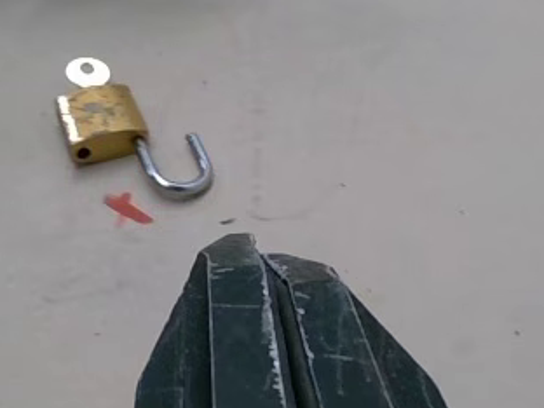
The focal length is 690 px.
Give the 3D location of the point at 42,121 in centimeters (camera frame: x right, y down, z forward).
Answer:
(-7.4, -2.7, 22.1)

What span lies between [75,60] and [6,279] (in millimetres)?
93

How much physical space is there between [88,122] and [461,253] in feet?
0.379

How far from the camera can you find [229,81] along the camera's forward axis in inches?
9.39

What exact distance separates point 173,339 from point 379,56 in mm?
199

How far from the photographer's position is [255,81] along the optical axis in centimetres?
23.9

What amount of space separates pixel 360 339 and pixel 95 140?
15.2cm

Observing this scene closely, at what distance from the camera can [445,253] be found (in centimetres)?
19.8

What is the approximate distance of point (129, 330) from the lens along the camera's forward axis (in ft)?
0.569

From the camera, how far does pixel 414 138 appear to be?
0.229 metres

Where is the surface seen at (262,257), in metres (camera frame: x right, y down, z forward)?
(-0.001, 0.006, 0.085)

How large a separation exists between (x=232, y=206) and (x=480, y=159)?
81 millimetres

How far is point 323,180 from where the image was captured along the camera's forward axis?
0.213m

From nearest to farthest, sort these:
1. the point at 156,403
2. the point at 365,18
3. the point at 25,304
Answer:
1. the point at 156,403
2. the point at 25,304
3. the point at 365,18

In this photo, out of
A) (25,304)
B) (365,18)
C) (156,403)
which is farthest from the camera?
(365,18)

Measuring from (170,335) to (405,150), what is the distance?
0.163m

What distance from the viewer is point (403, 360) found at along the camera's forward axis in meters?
0.071

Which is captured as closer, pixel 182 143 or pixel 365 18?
pixel 182 143

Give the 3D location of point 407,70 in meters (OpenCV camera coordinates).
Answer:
(0.047, -0.047, 0.250)

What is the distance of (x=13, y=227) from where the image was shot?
0.194 metres

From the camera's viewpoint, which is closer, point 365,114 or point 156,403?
point 156,403

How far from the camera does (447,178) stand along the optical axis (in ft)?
0.717
